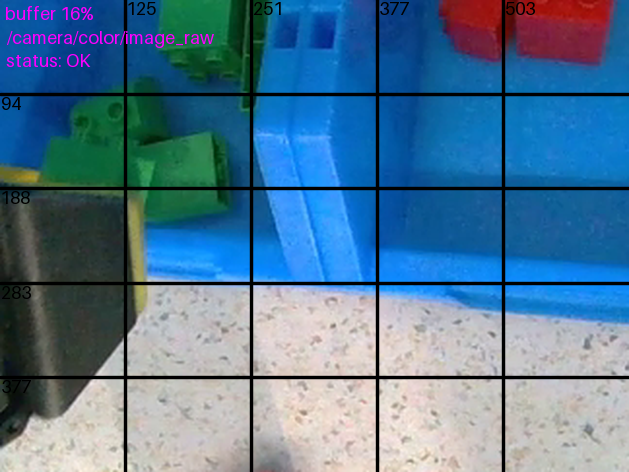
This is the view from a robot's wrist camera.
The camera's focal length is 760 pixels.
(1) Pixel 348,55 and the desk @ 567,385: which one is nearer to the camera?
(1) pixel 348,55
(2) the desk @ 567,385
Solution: (1) pixel 348,55
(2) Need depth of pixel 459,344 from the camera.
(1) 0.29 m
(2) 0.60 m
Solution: (1) 0.29 m
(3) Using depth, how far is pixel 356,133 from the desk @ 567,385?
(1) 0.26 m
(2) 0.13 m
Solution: (2) 0.13 m
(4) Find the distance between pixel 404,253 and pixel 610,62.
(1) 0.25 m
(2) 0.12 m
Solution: (2) 0.12 m
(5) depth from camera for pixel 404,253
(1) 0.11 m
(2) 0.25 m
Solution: (2) 0.25 m
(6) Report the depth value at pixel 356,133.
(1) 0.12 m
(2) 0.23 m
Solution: (2) 0.23 m
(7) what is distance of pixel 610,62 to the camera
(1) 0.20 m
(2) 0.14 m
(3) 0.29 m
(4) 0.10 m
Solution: (3) 0.29 m
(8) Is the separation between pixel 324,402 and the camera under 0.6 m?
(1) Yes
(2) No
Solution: (1) Yes
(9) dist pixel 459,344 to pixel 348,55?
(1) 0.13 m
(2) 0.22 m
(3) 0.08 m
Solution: (1) 0.13 m
